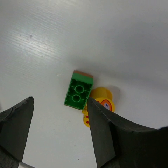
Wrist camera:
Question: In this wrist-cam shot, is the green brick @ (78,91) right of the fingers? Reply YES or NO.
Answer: YES

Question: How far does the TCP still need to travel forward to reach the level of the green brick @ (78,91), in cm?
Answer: 3.6 cm

